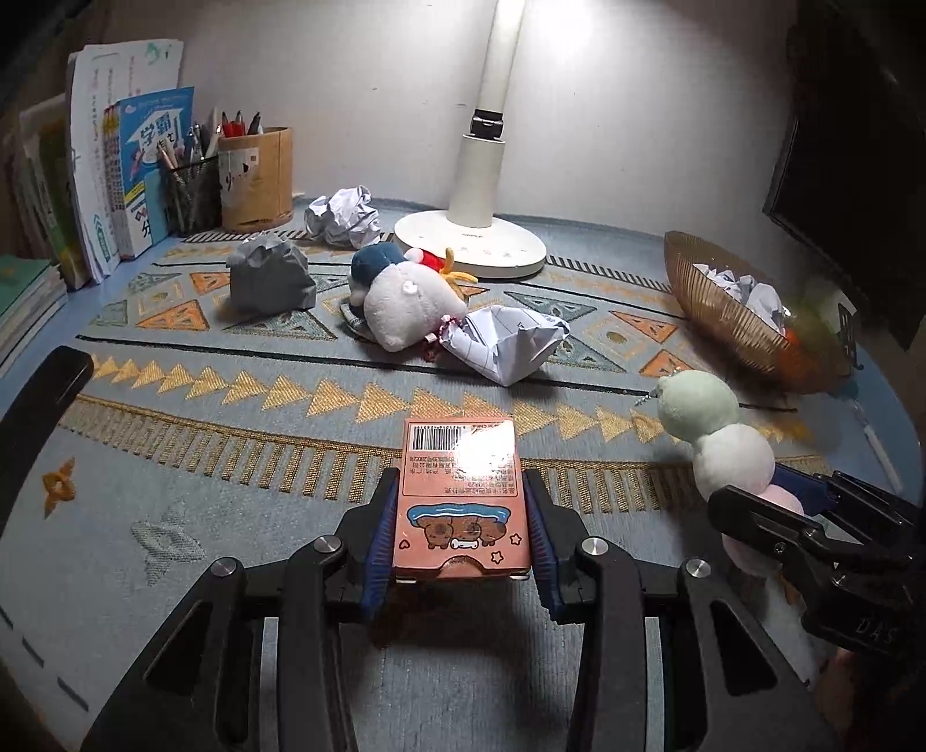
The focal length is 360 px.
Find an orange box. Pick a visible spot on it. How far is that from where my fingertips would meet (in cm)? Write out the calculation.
Where the fingertips would meet: pixel (458, 479), depth ≈ 13.1 cm
Orange box: pixel (461, 518), depth ≈ 9.9 cm
Forward = object depth − fingertip depth = 9.9 − 13.1 = -3.2 cm
Right of the fingertips ≈ 0.1 cm
Down from the fingertips ≈ 0.4 cm
Distance = √(forward² + right² + down²) = √((-3.2)² + 0.1² + 0.4²) = 3.2 cm
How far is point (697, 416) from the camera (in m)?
0.14
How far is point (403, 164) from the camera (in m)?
0.37
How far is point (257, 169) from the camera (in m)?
0.29
